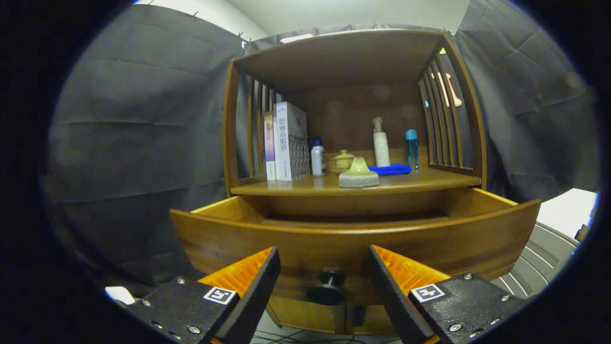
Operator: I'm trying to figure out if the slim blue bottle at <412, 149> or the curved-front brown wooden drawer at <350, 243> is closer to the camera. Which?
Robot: curved-front brown wooden drawer
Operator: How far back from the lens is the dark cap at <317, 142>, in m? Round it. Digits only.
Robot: 0.58
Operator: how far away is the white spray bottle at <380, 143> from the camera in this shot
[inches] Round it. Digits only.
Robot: 22
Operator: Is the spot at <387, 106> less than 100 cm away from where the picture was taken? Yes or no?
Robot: yes
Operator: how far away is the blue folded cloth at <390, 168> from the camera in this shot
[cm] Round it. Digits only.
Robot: 47
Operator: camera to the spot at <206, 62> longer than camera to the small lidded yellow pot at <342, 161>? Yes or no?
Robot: yes
